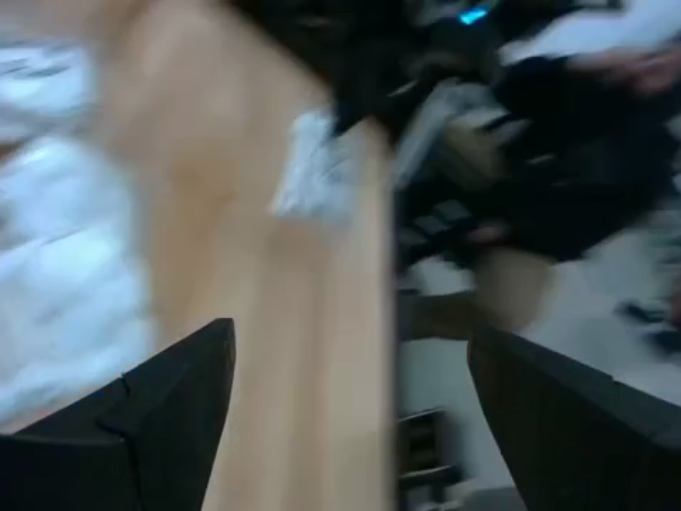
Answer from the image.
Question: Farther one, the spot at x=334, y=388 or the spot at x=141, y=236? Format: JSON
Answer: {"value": "spot at x=334, y=388"}

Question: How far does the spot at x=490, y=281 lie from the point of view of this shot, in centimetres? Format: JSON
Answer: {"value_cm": 120.4}

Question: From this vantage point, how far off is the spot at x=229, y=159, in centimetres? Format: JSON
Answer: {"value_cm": 38.6}

